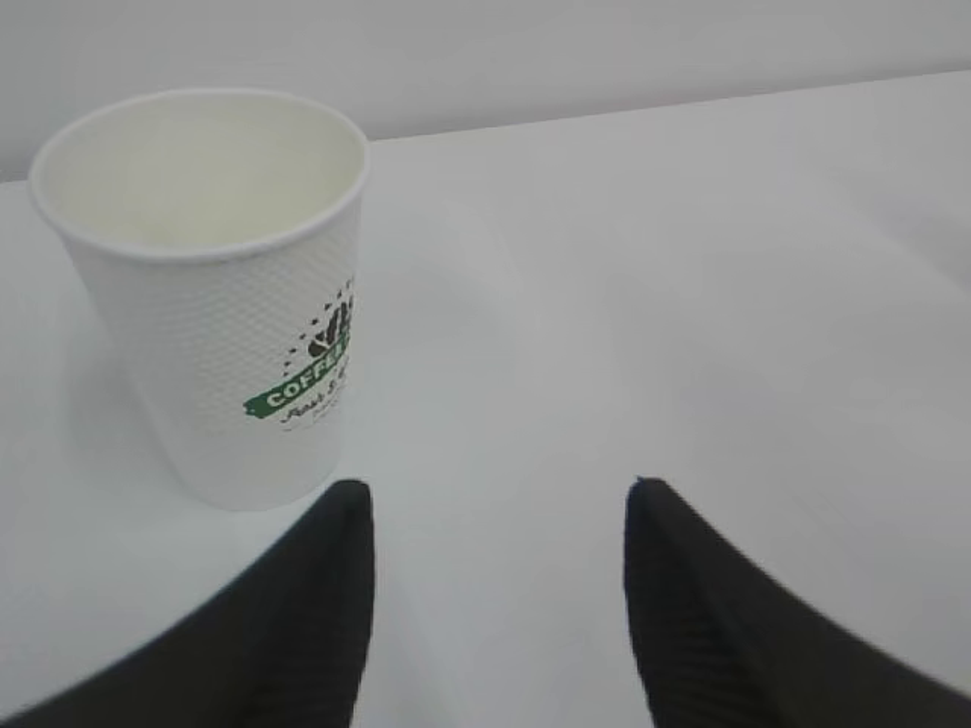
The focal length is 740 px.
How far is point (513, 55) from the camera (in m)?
0.483
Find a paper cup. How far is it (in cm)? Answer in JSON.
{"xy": [204, 208], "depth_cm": 24.3}
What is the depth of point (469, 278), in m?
0.357
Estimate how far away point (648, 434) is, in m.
0.288
